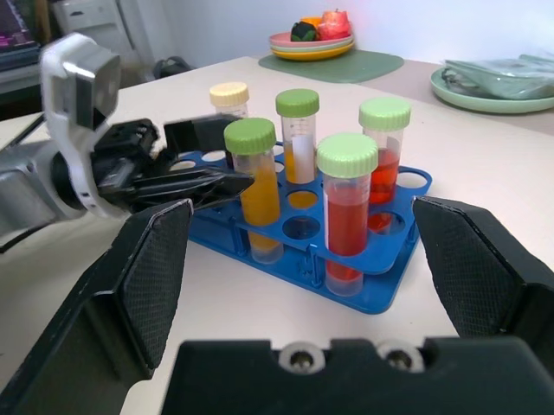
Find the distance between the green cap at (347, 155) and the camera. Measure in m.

0.19 m

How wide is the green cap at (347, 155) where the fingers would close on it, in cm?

3 cm

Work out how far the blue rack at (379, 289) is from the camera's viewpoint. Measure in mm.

251 mm

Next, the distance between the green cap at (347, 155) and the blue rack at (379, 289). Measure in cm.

11 cm

